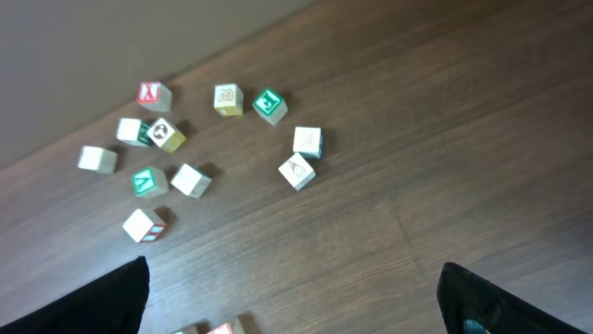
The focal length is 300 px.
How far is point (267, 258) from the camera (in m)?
0.358
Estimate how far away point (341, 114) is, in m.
0.384
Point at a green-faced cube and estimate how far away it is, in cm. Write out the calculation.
Location: (271, 107)
Opposite edges: (260, 95), (282, 117)
Span in pixels = sqrt((282 - 260)^2 + (117 - 95)^2) = 31 px
Physical span: about 3.8 cm
Distance = focal length * physical span / span in pixels = 300 * 3.8 / 31 = 36.8 cm
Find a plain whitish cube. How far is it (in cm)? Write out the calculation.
Location: (308, 144)
Opposite edges: (306, 157), (309, 127)
Span in pixels = sqrt((309 - 306)^2 + (157 - 127)^2) = 30 px
Physical span: about 3.5 cm
Distance = focal length * physical span / span in pixels = 300 * 3.5 / 30 = 35.0 cm
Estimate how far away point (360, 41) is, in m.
0.404
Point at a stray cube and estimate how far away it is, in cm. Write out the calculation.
Location: (97, 160)
Opposite edges: (95, 171), (101, 147)
Span in pixels = sqrt((101 - 95)^2 + (171 - 147)^2) = 25 px
Physical span: about 3.2 cm
Distance = focal length * physical span / span in pixels = 300 * 3.2 / 25 = 38.4 cm
